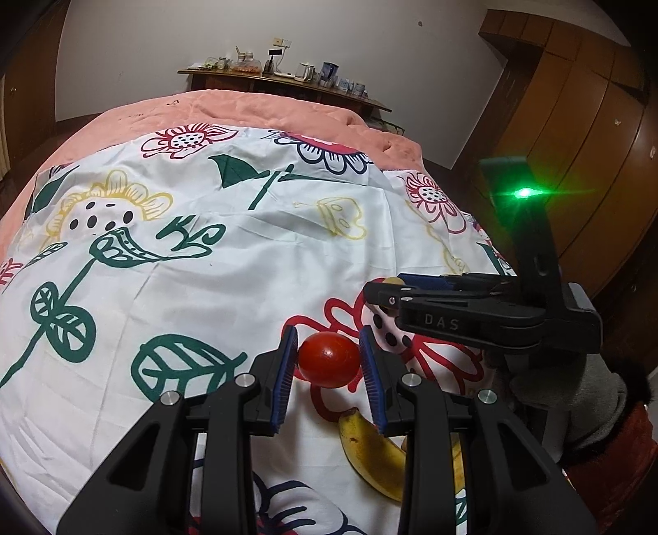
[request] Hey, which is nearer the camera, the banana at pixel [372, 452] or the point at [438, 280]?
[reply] the banana at pixel [372, 452]
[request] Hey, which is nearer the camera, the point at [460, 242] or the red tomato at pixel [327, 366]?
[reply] the red tomato at pixel [327, 366]
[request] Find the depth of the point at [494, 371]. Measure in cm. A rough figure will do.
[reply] roughly 18 centimeters
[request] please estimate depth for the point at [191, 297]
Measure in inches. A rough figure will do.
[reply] roughly 5 inches
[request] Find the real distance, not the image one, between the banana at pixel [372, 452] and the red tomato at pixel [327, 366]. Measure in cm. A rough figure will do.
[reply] roughly 6 centimeters
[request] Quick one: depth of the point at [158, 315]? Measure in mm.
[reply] roughly 113 millimeters
